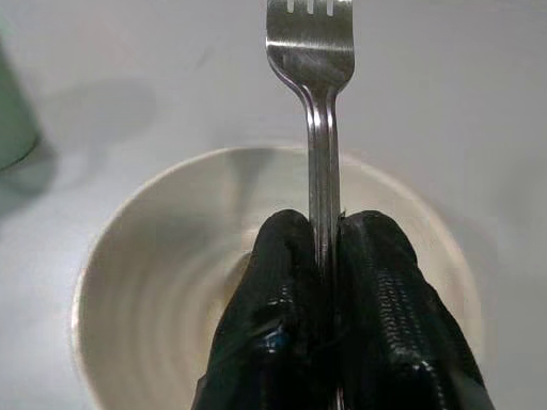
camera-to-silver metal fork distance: 0.119m
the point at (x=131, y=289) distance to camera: 0.197m
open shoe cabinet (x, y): no open shoe cabinet visible
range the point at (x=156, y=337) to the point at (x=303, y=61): 0.143m
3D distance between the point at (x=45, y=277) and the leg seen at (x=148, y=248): not in view
